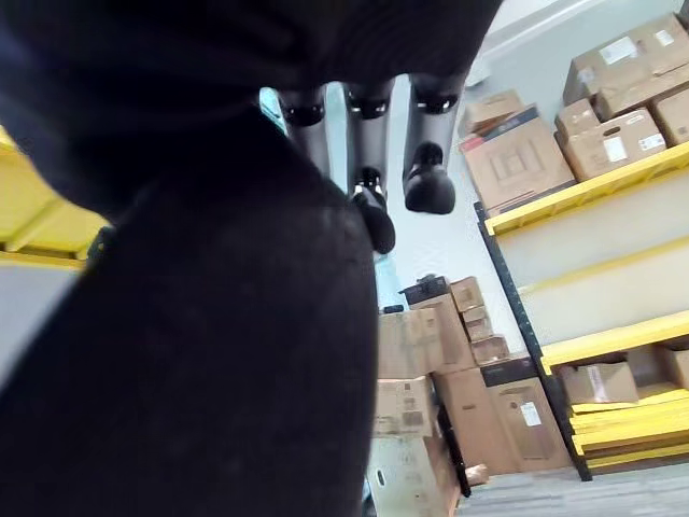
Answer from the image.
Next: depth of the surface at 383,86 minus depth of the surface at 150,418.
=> The surface at 383,86 is more remote from the camera than the surface at 150,418 by 5.7 centimetres.
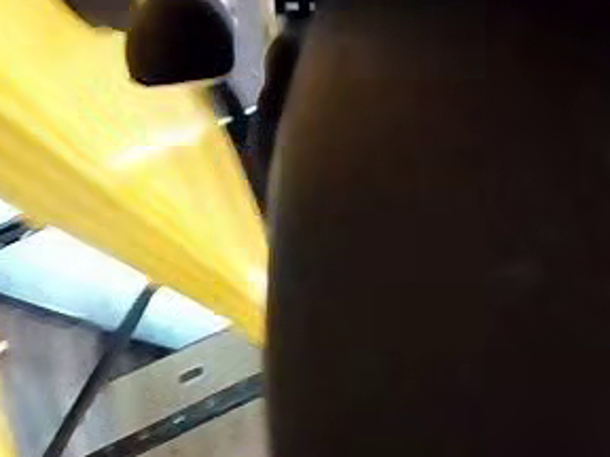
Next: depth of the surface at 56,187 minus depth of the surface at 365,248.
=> The surface at 56,187 is more remote from the camera than the surface at 365,248 by 28.3 centimetres.
